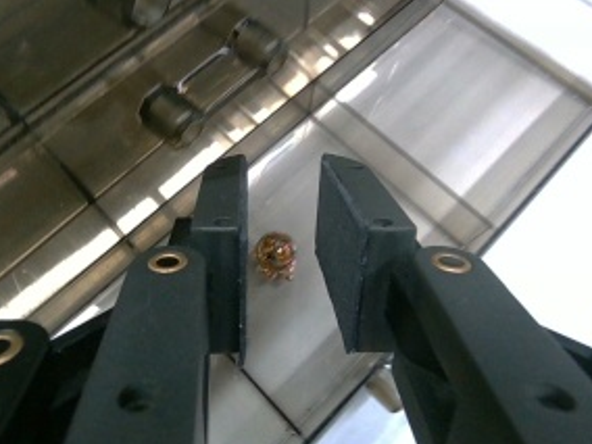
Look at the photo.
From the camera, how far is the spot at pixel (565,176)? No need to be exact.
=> 15 cm.
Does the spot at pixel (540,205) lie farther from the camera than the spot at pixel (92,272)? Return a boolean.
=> True
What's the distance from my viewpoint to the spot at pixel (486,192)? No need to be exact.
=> 15 cm.
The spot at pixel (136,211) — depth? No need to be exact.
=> 13 cm.
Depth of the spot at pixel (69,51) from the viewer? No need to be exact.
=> 7 cm.
